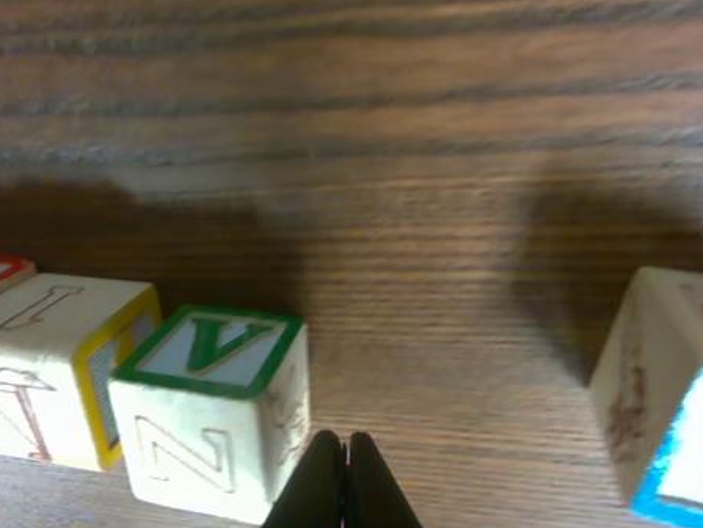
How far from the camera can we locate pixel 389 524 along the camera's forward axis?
2.39 inches

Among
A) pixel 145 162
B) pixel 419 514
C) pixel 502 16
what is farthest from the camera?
pixel 419 514

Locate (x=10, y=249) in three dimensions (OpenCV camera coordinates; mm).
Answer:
(-83, -4, 121)

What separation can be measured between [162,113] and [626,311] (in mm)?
96

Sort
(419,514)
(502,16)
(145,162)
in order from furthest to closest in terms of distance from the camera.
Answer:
(419,514) > (145,162) > (502,16)

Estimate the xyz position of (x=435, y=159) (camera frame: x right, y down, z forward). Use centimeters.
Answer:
(1.5, -1.9, 9.3)

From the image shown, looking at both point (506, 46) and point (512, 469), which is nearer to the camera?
point (506, 46)

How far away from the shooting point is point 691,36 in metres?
0.078

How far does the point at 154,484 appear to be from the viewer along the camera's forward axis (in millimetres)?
96

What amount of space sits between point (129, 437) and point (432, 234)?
6.9cm

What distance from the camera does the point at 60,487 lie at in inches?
6.13

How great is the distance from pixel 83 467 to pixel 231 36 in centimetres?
8.9

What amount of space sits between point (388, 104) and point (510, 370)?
0.195ft

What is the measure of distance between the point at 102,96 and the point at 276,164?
3.8 centimetres

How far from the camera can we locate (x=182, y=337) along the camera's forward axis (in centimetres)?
10.2

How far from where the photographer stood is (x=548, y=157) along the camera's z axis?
0.293 feet

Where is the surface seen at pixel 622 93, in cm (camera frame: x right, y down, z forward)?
(4.4, -2.8, 8.3)

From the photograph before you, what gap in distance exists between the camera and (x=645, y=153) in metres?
0.086

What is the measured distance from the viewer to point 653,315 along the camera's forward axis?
84 millimetres

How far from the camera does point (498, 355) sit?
4.18 inches

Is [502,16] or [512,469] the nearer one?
[502,16]

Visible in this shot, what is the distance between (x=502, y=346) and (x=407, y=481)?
45 millimetres

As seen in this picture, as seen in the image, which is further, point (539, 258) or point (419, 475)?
point (419, 475)
